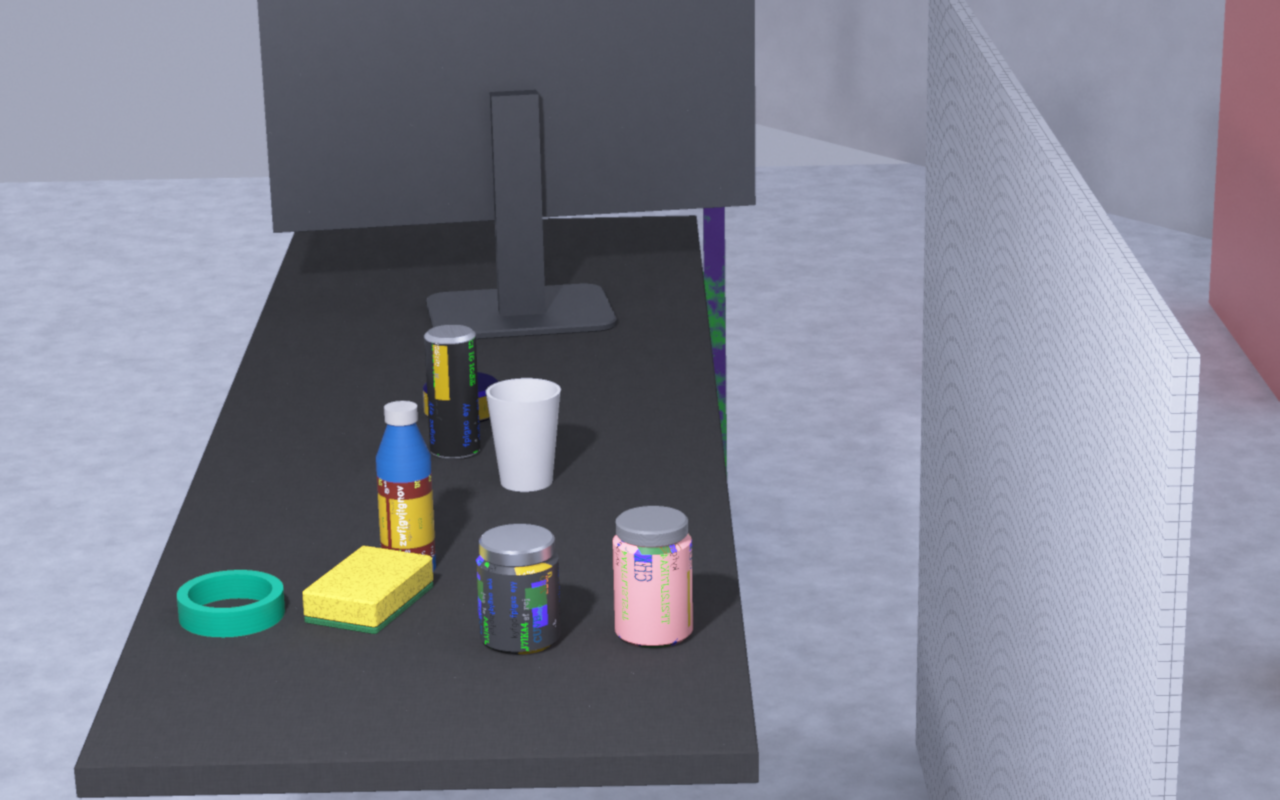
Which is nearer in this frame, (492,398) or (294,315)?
(492,398)

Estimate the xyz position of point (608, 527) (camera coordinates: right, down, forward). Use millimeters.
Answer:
(-31, 124, 2567)

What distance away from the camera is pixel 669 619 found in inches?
90.17

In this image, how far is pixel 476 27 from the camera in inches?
121.44

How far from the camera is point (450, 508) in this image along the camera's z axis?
2.621m

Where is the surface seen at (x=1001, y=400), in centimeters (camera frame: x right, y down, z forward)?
(40.2, 0.1, 292.9)

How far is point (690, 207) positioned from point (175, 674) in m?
1.135

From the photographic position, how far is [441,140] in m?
3.123

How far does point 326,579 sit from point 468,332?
424mm

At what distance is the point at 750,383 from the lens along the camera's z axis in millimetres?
5452

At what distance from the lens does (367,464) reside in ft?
8.995

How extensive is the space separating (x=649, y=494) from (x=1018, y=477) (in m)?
0.428

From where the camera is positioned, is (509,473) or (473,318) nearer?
(509,473)

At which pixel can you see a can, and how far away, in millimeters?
(452, 392), 2719 millimeters

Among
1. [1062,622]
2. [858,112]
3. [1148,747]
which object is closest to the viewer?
[1148,747]

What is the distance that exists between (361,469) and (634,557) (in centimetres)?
54.1

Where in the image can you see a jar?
[652,577]

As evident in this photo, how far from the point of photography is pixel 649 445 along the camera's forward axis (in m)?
2.779

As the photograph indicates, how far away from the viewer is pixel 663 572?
2.274 metres
